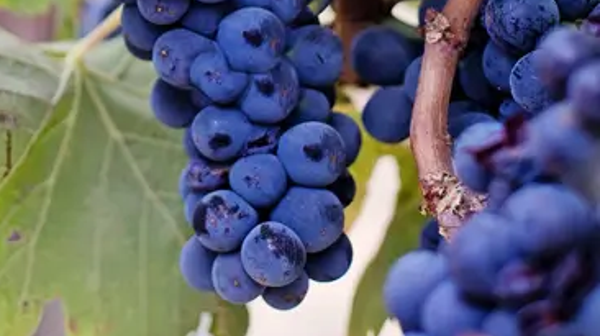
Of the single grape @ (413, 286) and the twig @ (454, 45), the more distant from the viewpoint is the twig.
